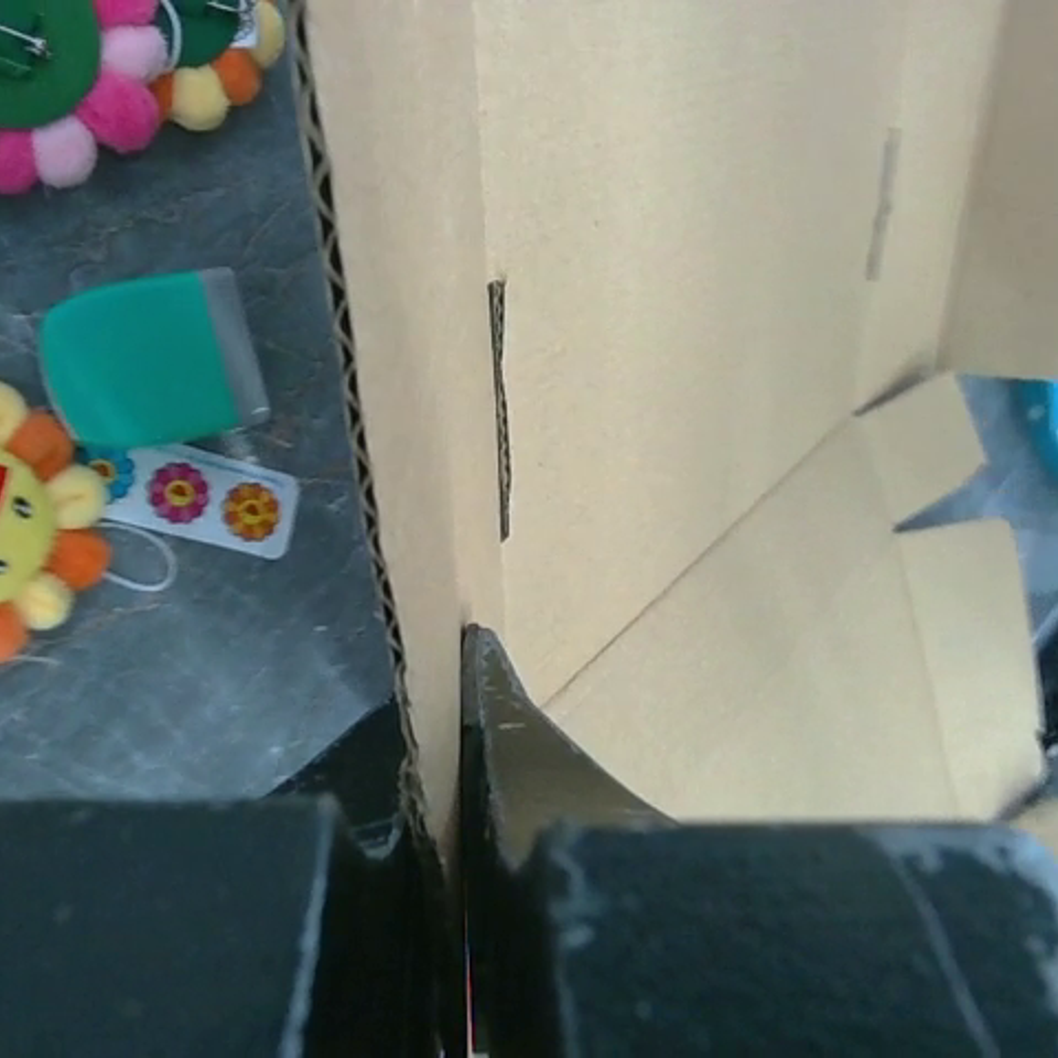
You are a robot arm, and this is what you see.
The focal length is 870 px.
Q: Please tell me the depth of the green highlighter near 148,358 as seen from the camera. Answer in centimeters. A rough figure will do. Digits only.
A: 22
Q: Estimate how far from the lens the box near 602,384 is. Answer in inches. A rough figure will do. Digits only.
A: 8
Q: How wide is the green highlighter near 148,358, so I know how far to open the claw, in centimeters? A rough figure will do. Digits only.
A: 5
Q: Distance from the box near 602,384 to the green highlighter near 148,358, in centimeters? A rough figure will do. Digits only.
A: 12
